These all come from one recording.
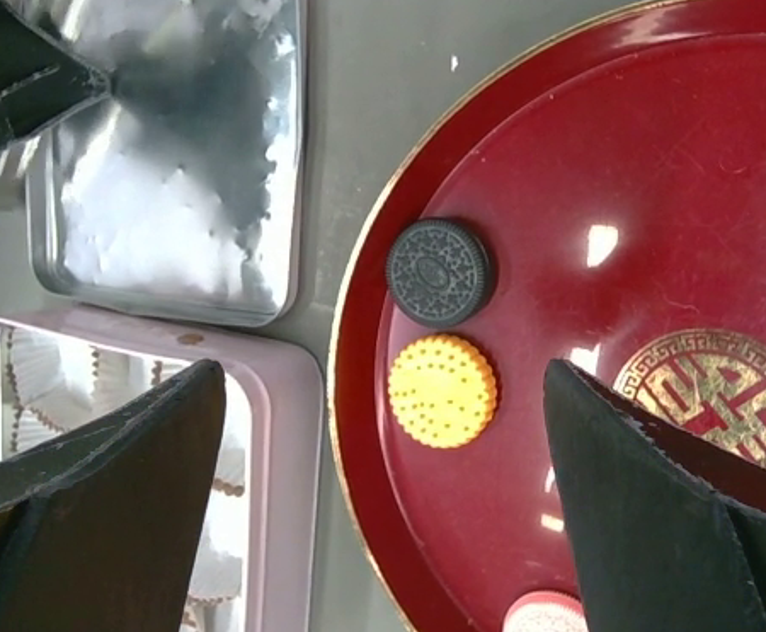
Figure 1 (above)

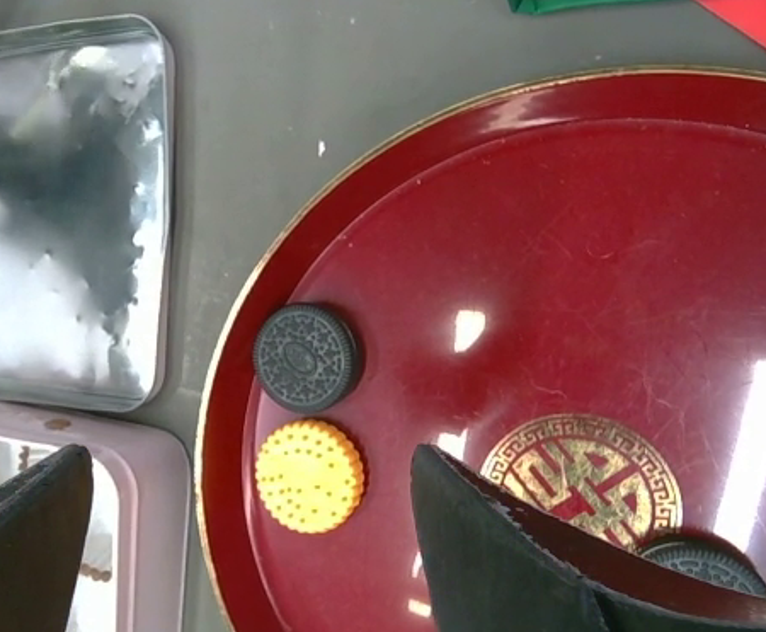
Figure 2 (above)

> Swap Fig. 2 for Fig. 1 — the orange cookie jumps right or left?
right
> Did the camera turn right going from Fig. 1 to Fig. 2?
yes
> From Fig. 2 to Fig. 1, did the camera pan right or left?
left
